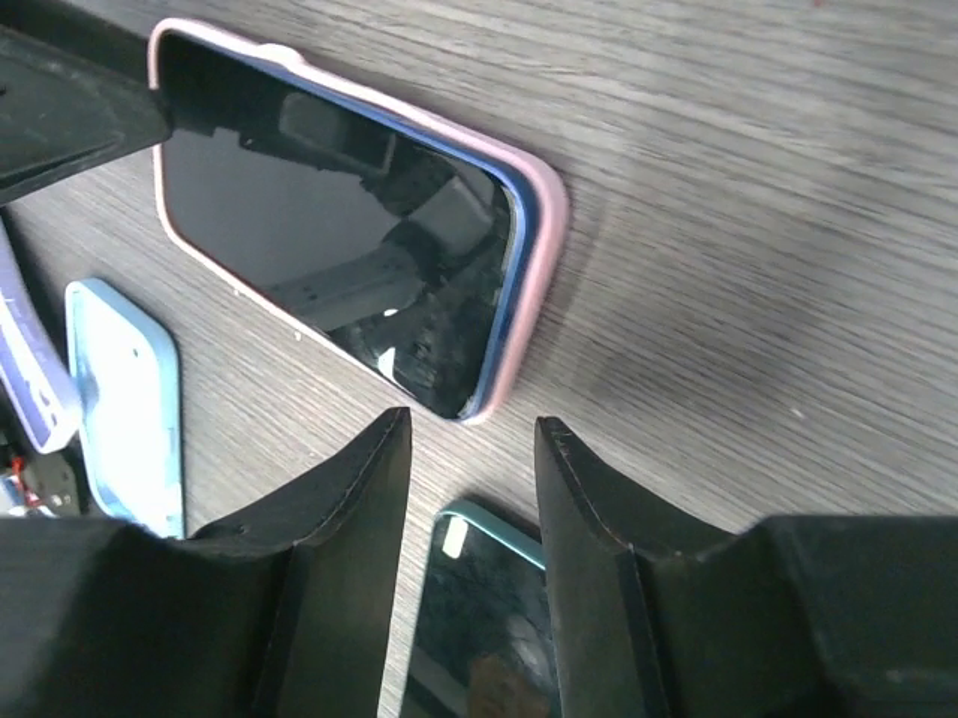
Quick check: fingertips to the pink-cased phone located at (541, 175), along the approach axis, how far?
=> 3.7 cm.
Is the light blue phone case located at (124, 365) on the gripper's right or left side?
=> Left.
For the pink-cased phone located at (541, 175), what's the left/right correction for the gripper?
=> Right: 1.6 cm.
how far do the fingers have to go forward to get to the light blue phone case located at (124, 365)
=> 9.9 cm.
